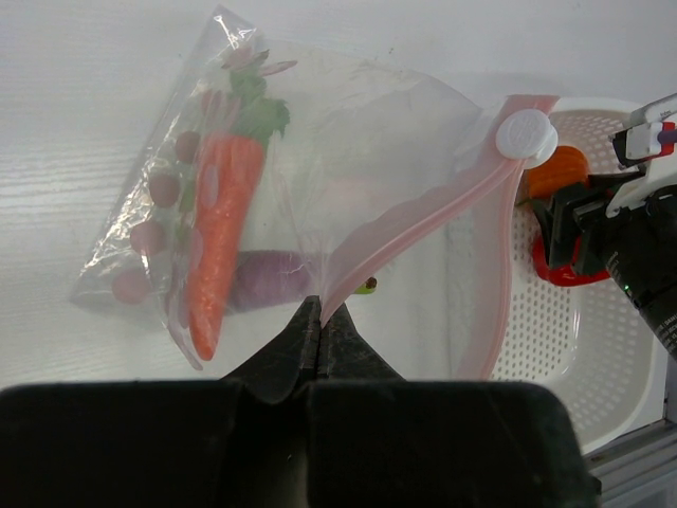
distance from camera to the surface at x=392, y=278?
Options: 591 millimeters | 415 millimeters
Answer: 415 millimeters
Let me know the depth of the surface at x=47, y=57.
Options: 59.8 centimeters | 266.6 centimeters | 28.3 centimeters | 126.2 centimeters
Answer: 28.3 centimeters
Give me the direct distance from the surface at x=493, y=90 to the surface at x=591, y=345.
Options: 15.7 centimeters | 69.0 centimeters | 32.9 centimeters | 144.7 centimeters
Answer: 32.9 centimeters
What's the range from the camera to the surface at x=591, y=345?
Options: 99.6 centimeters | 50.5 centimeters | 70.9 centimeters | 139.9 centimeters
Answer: 50.5 centimeters
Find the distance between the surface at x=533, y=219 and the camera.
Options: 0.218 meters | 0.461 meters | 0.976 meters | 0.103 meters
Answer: 0.461 meters
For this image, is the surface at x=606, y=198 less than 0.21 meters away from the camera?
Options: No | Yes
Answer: No
